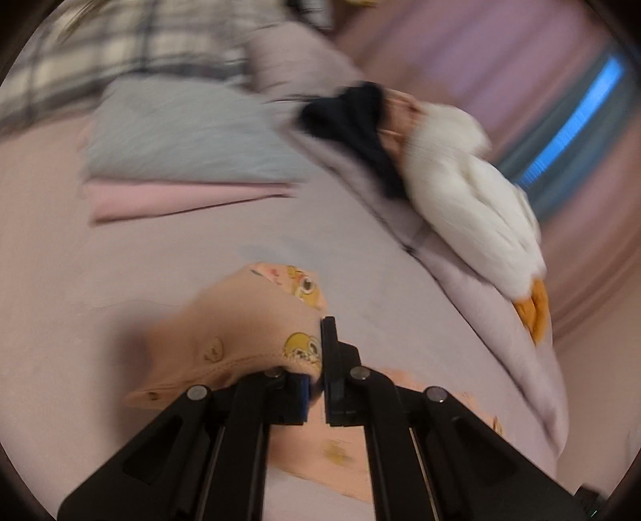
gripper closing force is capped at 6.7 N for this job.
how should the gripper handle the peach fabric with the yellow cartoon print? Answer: pinch it gently and lift slowly so the soft fabric doesn't stretch or snag.
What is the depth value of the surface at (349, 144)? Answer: 16.1 inches
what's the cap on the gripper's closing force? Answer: the closing force is capped at 6.7 N.
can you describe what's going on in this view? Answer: a black two-finger gripper is reaching toward some peach printed fabric in the foreground. behind it there's a neat folded stack on the left and a loose pile of dark, white and orange soft items on the right. pinkish curtains hang in the background.
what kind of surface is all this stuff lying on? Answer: it looks like a bed covered with a pale pinkish-lilac sheet.
